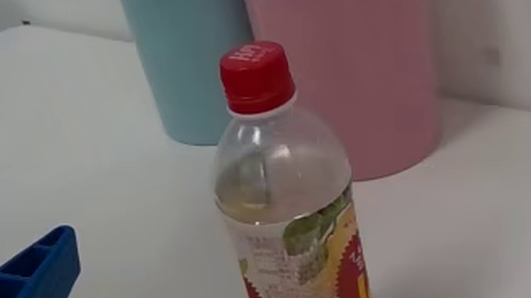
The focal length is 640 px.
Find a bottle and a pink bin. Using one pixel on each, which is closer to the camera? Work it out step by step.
Bottle: pixel (300, 248), depth ≈ 29.3 cm
Pink bin: pixel (340, 20), depth ≈ 47.8 cm
Comparison: 29.3 < 47.8
Closer: bottle
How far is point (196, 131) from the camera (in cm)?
63.3
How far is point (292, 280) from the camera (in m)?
0.301
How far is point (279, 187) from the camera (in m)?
0.287
